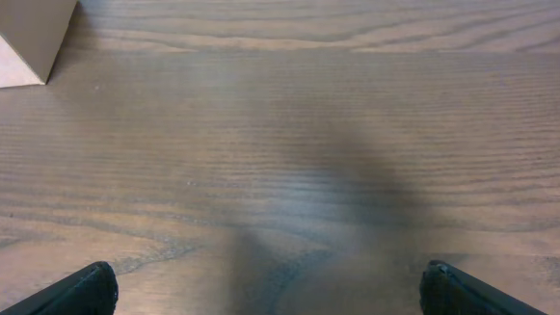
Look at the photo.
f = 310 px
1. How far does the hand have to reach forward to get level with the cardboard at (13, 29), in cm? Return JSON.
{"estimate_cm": 18.9}
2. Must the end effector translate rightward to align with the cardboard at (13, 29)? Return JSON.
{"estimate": false}
